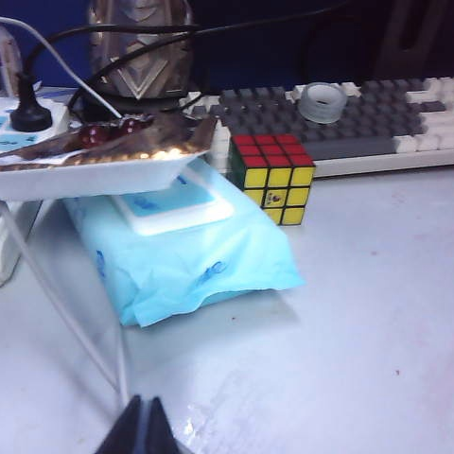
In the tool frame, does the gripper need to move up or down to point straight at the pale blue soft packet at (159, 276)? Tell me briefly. The gripper should go down.
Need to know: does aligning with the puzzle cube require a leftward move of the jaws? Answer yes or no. no
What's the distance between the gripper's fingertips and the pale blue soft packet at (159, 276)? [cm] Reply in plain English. Distance from the fingertips to the pale blue soft packet: 14.3 centimeters.
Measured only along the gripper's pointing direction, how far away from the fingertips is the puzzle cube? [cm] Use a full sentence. For the fingertips to be even with the puzzle cube, the arm must advance 24.2 centimeters.
